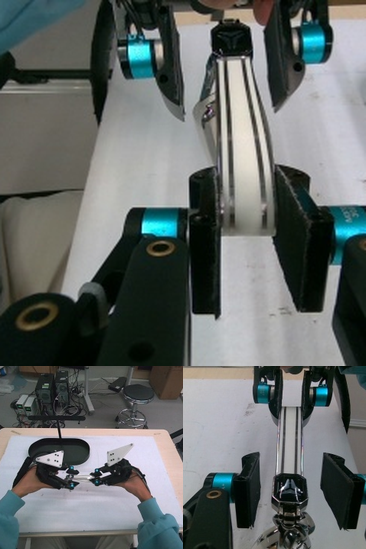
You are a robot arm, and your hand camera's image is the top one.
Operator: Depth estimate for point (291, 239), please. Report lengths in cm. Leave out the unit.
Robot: 7.6
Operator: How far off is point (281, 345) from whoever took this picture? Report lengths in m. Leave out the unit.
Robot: 0.214
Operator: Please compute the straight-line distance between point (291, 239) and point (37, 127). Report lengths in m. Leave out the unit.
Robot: 1.455
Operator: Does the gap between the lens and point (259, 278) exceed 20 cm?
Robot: Yes
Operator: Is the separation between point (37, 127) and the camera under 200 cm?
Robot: Yes
